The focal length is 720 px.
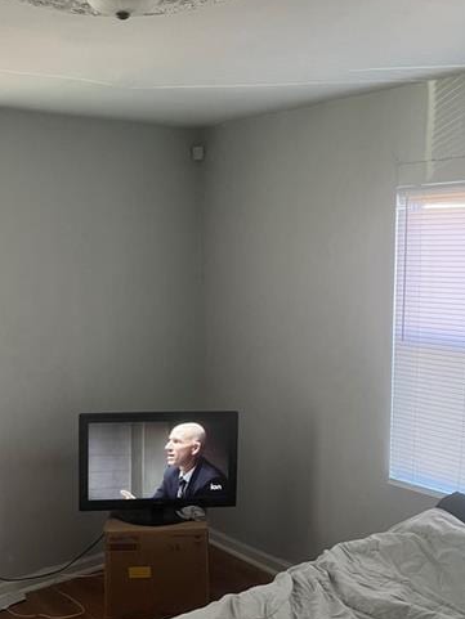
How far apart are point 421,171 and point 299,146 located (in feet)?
2.44

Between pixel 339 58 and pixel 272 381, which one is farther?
pixel 272 381

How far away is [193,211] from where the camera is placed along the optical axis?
4.26 m

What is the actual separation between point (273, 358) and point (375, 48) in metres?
1.83

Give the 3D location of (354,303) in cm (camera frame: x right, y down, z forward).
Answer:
(57, -3, 343)

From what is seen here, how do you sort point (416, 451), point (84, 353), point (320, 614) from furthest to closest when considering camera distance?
point (84, 353), point (416, 451), point (320, 614)

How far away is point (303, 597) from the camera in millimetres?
2448

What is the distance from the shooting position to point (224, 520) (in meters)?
4.25

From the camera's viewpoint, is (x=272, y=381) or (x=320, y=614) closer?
(x=320, y=614)

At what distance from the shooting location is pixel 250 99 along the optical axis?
338 cm

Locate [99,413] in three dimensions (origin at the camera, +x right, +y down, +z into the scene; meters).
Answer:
(-0.66, 0.52, 3.53)

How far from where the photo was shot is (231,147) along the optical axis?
13.3ft

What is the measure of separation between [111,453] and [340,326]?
4.14 ft

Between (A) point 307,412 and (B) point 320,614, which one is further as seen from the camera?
(A) point 307,412

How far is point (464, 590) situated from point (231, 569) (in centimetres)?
176

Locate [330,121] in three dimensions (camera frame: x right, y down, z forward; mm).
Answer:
(459, -888, 3498)

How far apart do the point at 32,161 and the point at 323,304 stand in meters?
1.60

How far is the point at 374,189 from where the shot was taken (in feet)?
10.9

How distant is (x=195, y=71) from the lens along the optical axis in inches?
107

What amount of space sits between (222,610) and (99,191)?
229 cm

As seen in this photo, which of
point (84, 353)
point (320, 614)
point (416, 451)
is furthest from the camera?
point (84, 353)

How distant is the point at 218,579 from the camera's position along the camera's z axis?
12.5 ft

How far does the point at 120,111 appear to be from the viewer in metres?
3.58
